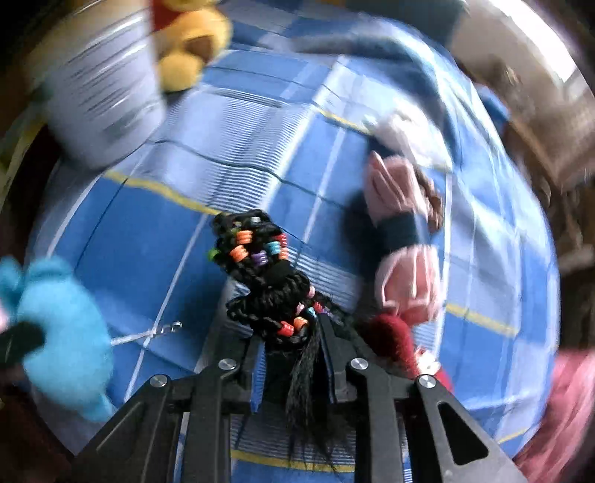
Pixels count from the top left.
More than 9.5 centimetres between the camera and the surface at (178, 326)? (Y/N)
Y.
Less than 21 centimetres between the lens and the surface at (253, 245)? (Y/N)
Y.
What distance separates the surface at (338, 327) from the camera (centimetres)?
10.3
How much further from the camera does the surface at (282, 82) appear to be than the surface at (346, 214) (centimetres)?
4.2
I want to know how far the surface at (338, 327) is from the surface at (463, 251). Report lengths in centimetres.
17.2
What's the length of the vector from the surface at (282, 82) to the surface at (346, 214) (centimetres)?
18.8
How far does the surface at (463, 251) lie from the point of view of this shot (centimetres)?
18.0
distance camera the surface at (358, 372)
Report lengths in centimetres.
6.8
